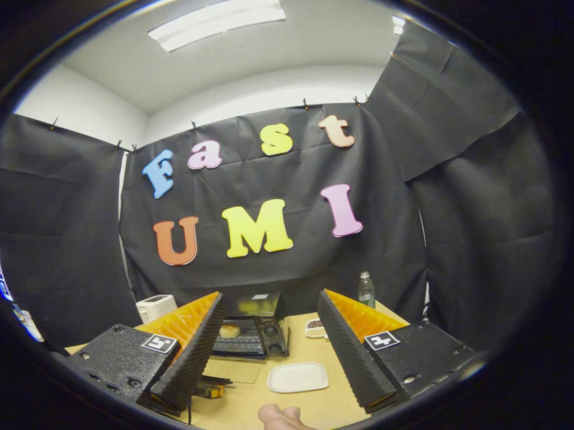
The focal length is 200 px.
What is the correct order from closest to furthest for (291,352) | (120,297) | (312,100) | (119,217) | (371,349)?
(371,349) < (291,352) < (120,297) < (119,217) < (312,100)

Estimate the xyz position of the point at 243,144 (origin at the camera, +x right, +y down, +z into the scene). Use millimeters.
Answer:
(-272, -518, 1132)

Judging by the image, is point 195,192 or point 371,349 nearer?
point 371,349

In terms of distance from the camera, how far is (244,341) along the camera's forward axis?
0.479 meters

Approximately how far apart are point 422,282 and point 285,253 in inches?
32.88

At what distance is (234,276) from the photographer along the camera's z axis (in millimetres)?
930

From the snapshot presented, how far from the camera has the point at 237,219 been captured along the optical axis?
1.022 m

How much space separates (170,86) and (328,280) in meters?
2.601

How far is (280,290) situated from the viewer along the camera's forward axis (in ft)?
2.945

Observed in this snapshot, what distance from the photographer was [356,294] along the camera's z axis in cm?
86.8

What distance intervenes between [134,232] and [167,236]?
0.277 metres

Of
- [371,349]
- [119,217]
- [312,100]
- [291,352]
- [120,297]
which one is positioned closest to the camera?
[371,349]

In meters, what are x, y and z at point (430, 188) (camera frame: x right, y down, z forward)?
(0.735, -0.156, 0.764)

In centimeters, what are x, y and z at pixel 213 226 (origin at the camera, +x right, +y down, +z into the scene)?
(-40.4, 7.3, 100.4)

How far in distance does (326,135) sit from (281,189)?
1.671 feet

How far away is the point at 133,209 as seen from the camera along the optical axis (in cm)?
100.2

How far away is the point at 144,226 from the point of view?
3.254 ft

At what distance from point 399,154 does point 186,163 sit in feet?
4.432

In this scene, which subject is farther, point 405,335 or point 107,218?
point 107,218

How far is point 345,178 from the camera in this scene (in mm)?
1028

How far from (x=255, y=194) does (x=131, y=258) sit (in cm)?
94.6

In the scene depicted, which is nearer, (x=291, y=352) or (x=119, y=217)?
(x=291, y=352)

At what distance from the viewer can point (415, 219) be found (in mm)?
922
